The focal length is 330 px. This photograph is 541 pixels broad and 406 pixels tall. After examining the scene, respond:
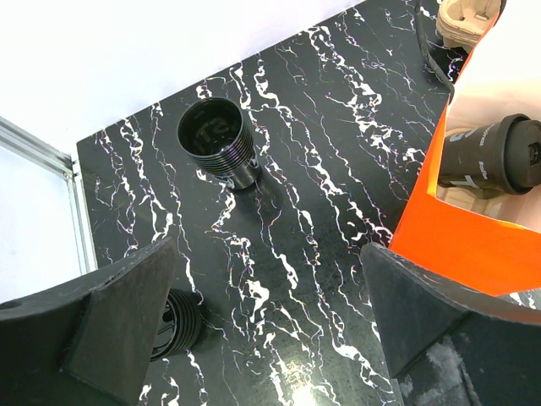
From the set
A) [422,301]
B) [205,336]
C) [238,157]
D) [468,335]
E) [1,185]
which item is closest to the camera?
[468,335]

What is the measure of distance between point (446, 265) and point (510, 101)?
21.9 centimetres

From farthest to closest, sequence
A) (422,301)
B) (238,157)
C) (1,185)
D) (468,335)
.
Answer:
(1,185) → (238,157) → (422,301) → (468,335)

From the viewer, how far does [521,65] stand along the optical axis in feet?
1.056

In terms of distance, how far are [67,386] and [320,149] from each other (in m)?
0.486

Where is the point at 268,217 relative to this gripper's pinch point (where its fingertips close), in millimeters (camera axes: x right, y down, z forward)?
(-3, -1, 356)

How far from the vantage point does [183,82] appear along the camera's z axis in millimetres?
618

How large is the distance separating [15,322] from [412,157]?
51.0 cm

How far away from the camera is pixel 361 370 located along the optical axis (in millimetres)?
410

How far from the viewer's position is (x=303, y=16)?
23.33 inches

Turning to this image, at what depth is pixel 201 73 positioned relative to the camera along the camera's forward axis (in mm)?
615

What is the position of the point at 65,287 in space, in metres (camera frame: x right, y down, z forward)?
(-0.055, 0.022, 0.088)

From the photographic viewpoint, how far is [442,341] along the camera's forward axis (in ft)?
0.264

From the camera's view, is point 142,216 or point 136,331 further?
point 142,216

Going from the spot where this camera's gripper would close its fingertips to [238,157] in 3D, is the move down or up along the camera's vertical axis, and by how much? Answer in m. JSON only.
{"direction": "up", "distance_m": 0.081}

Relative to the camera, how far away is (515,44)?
299 mm

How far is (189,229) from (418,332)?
0.467 metres

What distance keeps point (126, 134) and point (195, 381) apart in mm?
448

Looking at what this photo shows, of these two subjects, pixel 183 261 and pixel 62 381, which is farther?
pixel 183 261

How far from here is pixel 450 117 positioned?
431 millimetres

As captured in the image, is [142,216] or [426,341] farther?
[142,216]

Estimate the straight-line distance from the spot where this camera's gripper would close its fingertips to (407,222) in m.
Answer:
0.172

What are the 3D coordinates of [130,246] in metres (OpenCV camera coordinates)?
(-0.232, 0.066, 0.539)

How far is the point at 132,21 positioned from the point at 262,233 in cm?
37.0

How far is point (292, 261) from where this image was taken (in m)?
0.475

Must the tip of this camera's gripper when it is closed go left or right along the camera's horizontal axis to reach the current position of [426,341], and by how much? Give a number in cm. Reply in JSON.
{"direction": "right", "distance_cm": 4.4}

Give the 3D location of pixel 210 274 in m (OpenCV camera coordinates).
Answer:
(-0.092, 0.102, 0.494)
